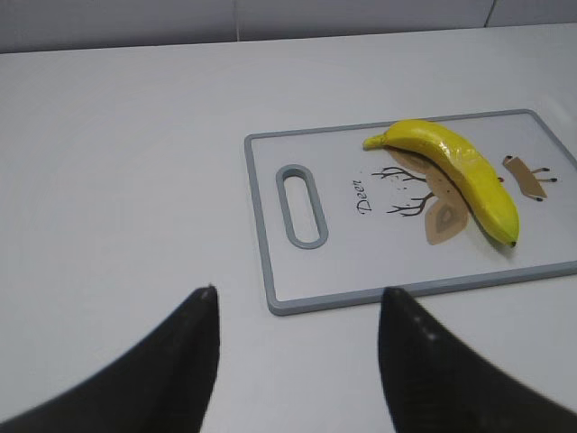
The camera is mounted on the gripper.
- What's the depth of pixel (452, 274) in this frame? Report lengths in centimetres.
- 40.0cm
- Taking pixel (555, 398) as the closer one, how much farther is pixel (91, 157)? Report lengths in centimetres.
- 16.9cm
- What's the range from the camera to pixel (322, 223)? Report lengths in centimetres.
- 43.5cm
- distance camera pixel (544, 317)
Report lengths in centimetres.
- 37.9cm
